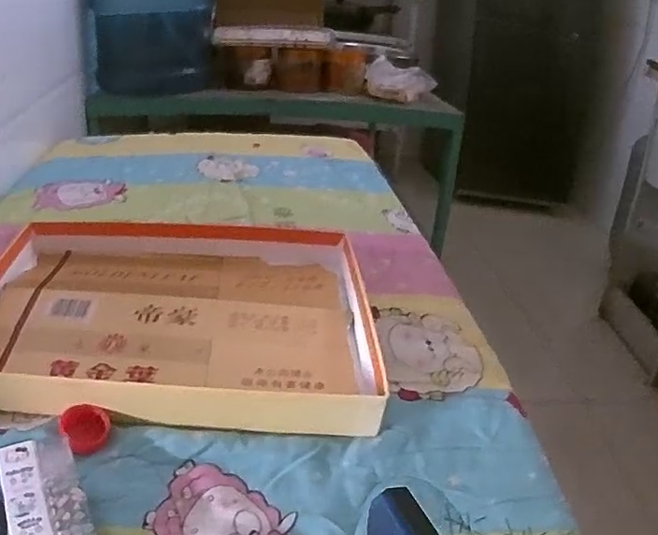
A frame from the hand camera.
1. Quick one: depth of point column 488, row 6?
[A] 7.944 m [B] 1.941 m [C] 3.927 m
[B] 1.941 m
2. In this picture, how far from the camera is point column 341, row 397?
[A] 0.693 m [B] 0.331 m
[B] 0.331 m
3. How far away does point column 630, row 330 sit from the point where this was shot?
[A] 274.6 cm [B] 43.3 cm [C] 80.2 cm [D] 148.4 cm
[D] 148.4 cm
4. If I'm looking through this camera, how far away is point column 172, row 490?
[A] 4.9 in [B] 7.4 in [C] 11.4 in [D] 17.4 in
[C] 11.4 in
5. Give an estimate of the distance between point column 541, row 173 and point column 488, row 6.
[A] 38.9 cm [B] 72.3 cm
[B] 72.3 cm
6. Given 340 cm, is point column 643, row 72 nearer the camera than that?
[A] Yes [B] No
[A] Yes
